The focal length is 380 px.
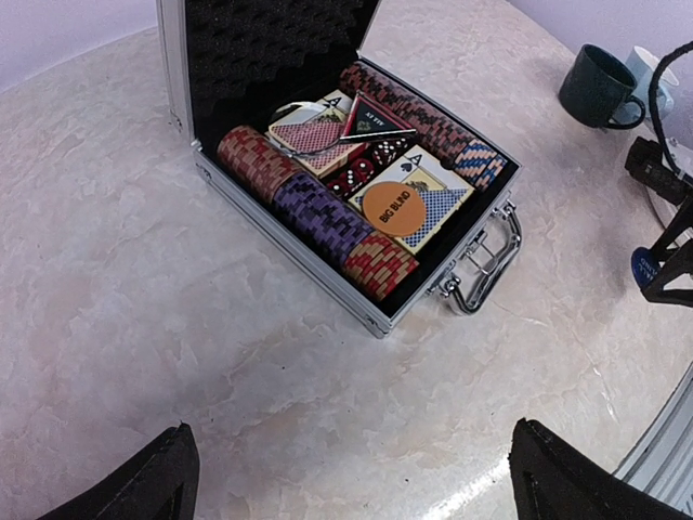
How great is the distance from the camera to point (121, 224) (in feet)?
0.91

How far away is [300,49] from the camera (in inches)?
12.01

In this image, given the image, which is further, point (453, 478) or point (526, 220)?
point (526, 220)

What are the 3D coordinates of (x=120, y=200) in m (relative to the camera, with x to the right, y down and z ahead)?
(-0.196, -0.052, 0.288)

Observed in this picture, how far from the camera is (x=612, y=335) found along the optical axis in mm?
286

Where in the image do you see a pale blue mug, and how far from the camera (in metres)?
(640, 67), 0.362 metres

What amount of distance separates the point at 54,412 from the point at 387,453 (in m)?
0.24

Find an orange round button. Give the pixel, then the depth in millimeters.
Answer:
(389,209), 279 millimeters

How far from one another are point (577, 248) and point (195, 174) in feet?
1.18

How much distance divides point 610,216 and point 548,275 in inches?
5.43

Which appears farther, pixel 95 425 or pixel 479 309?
pixel 479 309

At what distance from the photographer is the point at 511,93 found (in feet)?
1.40

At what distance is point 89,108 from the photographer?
13.20 inches

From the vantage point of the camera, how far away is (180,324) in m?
0.25

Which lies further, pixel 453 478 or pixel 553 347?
pixel 553 347

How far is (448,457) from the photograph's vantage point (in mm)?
230

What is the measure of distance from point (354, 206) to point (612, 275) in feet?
0.87

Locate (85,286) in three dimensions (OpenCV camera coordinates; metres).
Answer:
(-0.205, 0.020, 0.250)

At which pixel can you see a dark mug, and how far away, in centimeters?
(596, 88), 37.5 centimeters

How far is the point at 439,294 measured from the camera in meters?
0.28
